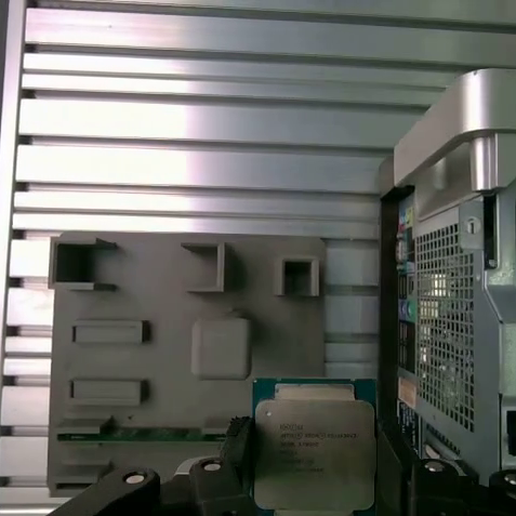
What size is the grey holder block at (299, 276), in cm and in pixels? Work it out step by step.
Real span ≈ 3.3 cm
Edges: (274, 276), (319, 276)
Span in pixels = 319 - 274 = 45 px
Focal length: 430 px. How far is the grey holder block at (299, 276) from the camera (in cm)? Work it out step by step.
Depth = focal length × real span / span in pixels = 430 × 3.3 / 45 = 31.5 cm
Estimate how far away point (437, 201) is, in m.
0.272
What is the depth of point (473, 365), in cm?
21.7
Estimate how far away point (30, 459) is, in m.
0.340
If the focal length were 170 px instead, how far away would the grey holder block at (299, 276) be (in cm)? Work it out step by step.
Depth = focal length × real span / span in pixels = 170 × 3.3 / 45 = 12.5 cm
